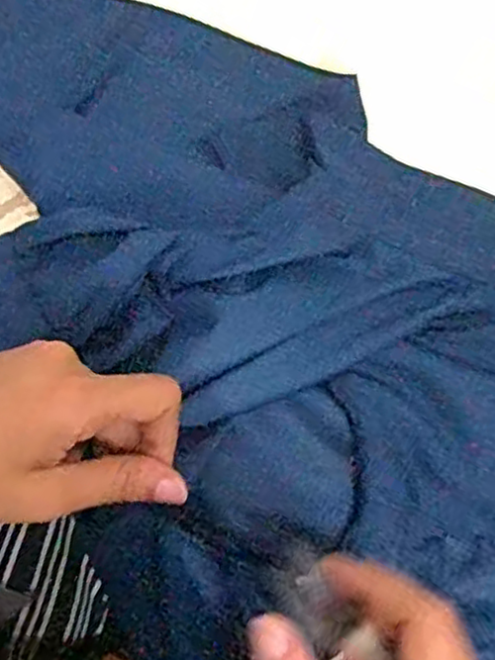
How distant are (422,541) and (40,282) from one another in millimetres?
238

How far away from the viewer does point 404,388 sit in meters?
0.391

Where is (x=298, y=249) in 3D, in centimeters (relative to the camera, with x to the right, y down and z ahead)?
(2.5, -4.4, 38.4)

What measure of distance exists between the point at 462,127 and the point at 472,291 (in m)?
0.144

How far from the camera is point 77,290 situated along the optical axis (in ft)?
1.199

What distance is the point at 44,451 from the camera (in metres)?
0.273

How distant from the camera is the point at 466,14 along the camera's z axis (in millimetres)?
533

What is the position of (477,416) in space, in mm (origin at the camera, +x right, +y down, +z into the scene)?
(119, 45, 404)

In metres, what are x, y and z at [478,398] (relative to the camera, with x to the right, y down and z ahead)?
(0.120, 0.035, 0.405)

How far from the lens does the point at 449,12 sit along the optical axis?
53.2 cm

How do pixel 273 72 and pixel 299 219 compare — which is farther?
pixel 273 72

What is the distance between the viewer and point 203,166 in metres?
0.415

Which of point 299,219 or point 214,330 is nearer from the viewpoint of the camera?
point 214,330

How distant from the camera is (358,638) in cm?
28.0

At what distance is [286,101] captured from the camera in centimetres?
46.7

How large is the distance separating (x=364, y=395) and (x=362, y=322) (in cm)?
3.8

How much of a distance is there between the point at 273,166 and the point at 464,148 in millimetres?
145

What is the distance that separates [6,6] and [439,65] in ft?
1.010

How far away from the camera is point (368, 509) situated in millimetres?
371

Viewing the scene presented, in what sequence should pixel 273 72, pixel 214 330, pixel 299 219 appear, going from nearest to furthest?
pixel 214 330
pixel 299 219
pixel 273 72

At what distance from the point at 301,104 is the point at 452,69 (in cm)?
12.7

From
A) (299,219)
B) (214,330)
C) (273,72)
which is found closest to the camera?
(214,330)
